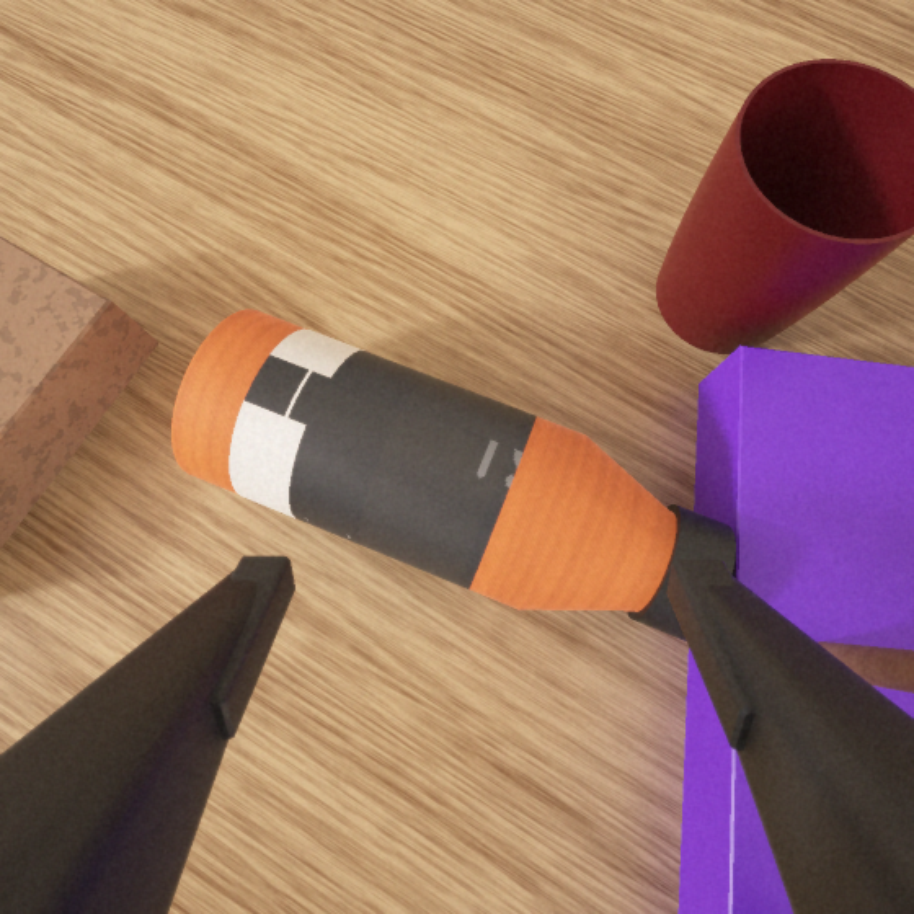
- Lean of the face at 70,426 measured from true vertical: 0 deg
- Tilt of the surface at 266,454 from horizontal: 35 deg
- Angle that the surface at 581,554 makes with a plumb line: 59 deg
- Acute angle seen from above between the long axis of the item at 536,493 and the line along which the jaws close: 21 deg
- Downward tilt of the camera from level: 76 deg
